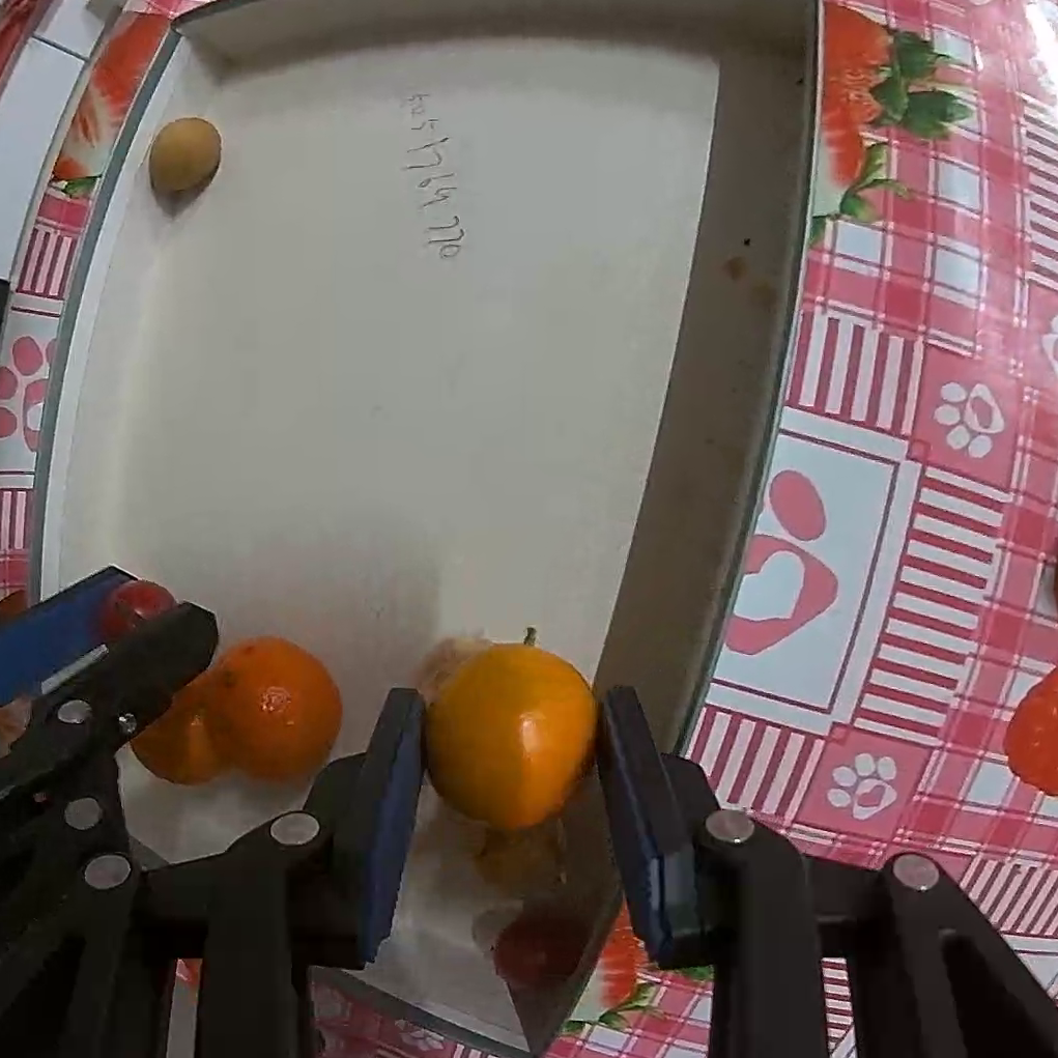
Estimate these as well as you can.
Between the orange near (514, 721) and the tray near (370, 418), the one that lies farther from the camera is the tray.
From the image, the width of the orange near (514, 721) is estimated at 2.8cm.
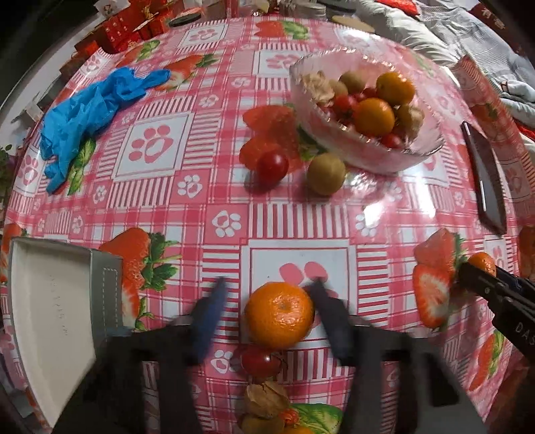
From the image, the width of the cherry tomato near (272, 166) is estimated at 2.4cm.
